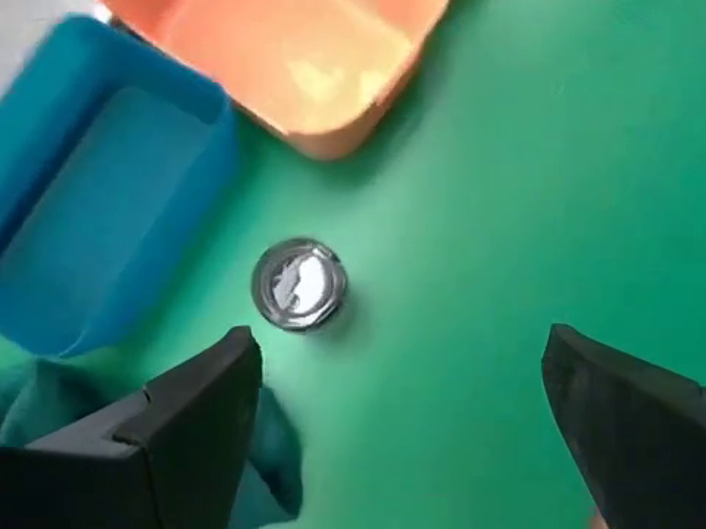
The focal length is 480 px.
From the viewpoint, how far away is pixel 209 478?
0.077 m

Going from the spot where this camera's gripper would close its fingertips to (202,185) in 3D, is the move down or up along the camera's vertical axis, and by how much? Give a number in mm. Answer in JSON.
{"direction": "up", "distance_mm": 71}

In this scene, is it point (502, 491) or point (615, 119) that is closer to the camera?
point (502, 491)

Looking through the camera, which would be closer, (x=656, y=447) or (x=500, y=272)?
(x=656, y=447)

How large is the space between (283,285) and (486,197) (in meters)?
0.180

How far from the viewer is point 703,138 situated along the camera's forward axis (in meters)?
0.338

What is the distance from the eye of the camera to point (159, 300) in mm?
329

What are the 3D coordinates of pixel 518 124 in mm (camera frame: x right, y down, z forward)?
(121, -102, 346)

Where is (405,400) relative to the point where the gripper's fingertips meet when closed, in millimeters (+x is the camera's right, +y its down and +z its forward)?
(23, 69, 203)

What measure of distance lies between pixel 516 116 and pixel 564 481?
0.251m

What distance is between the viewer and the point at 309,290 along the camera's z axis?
22.1 cm

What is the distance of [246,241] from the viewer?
336mm

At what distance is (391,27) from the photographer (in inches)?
13.94

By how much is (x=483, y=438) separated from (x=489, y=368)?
0.045m

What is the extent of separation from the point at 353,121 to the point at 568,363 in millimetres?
216

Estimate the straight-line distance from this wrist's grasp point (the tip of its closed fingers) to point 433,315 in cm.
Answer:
21.8

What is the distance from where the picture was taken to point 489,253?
0.329m

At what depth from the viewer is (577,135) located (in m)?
0.342

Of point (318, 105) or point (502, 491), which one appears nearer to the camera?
point (502, 491)

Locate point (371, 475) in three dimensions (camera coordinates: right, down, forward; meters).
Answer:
(0.012, 0.136, 0.304)

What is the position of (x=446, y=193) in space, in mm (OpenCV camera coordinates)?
(66, -50, 338)

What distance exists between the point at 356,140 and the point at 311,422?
190 mm

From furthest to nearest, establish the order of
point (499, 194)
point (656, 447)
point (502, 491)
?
point (499, 194) > point (502, 491) > point (656, 447)

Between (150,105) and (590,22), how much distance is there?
33.6cm

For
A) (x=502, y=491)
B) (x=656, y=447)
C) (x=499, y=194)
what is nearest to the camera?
(x=656, y=447)

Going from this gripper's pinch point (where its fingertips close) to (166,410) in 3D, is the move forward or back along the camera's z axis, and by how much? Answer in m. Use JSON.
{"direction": "back", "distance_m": 0.042}

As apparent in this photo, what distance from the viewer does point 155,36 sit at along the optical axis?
0.339 m
